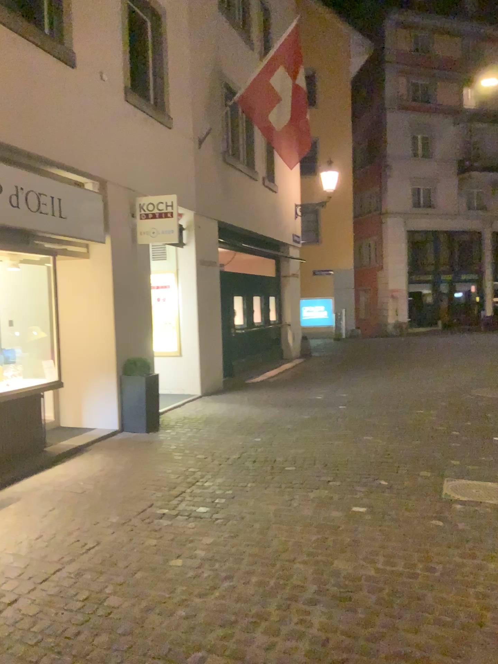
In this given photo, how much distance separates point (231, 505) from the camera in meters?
4.24

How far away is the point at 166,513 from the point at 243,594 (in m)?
1.35

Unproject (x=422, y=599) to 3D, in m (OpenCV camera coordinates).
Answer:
(0.89, 1.39, 2.79)

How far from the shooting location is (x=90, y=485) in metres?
4.84

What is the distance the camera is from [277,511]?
407 cm

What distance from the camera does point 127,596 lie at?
119 inches

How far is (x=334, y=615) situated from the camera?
271 centimetres

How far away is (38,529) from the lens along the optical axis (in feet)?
13.0

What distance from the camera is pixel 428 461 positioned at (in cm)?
498

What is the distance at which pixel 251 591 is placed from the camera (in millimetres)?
2975

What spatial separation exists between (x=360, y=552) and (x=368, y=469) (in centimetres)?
159

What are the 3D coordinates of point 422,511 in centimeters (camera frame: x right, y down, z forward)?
(124, 132, 390)

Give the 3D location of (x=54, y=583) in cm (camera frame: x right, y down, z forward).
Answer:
(-113, 151, 321)

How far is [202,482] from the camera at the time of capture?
190 inches
